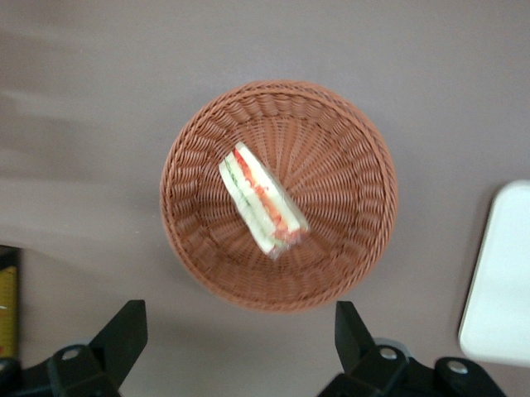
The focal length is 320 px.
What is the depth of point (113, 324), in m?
0.12
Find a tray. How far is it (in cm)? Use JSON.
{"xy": [501, 282], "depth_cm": 46.2}
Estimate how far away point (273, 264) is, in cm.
45.5
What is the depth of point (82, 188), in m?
0.45
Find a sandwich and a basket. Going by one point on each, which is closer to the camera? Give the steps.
Sandwich: pixel (261, 208), depth ≈ 34.8 cm
Basket: pixel (348, 183), depth ≈ 42.9 cm
Comparison: 34.8 < 42.9
Closer: sandwich
